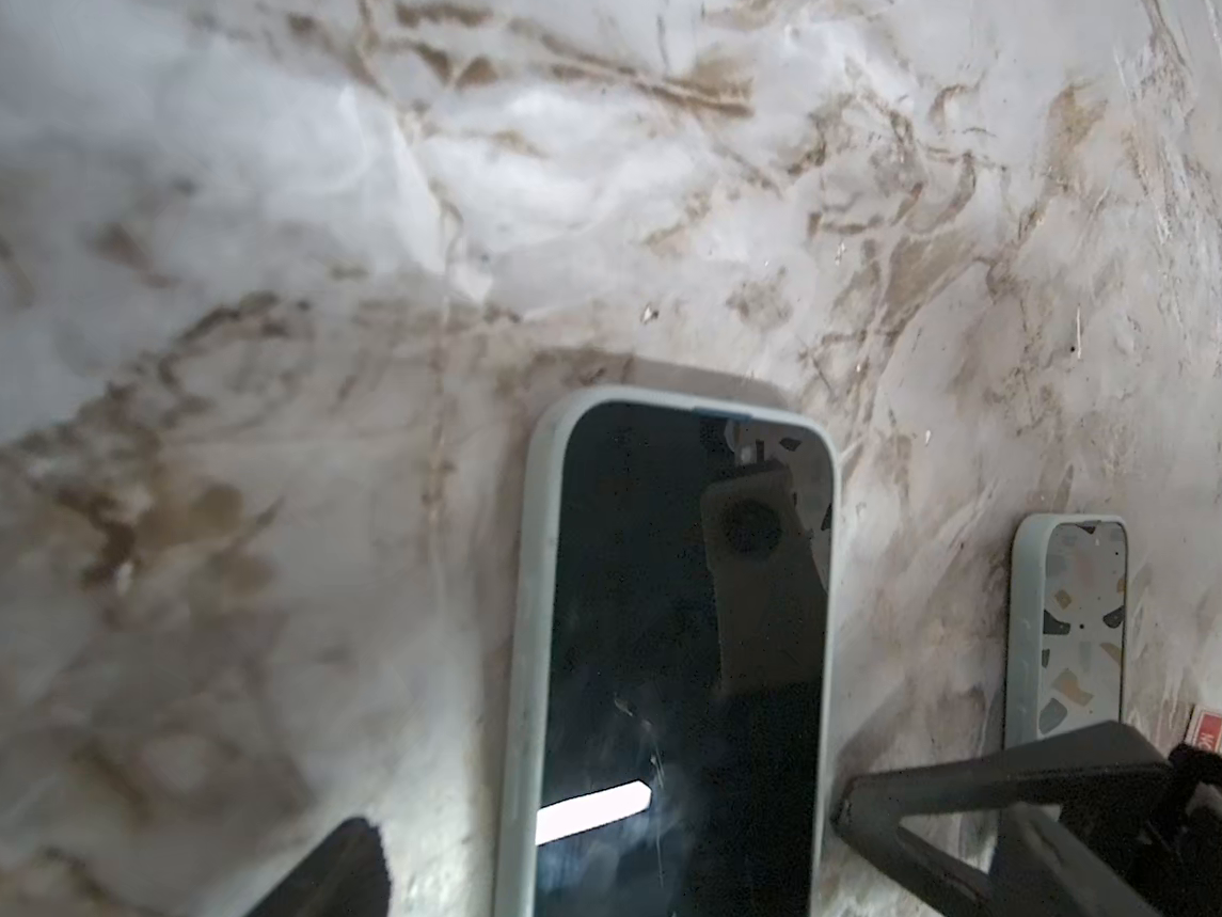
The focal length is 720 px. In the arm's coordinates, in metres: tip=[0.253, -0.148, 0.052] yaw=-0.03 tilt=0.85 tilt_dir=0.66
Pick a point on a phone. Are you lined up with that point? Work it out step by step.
Phone: pixel (668, 691)
Going straight down, the gripper lands at: (550, 767)
Offset right in the image ≈ 0.025 m
Offset up in the image ≈ 0.007 m
Image right, in the arm's axes = (cos(yaw), sin(yaw)) = (cos(-0.03), sin(-0.03)) = (1.000, -0.030)
Image up, in the arm's axes = (-sin(yaw), cos(yaw)) = (0.030, 1.000)
Move = offset right · image right + offset up · image up = 0.025 · (1.000, -0.030) + 0.007 · (0.030, 1.000) = (0.025, 0.006) m
Goal = tip + move = (0.253, -0.148) + (0.025, 0.006) = (0.278, -0.142) m
Length of the move = √(0.025² + 0.006²) = 0.026 m
Lined up (within 0.02 m)? 0.026 ≥ 0.02, so no
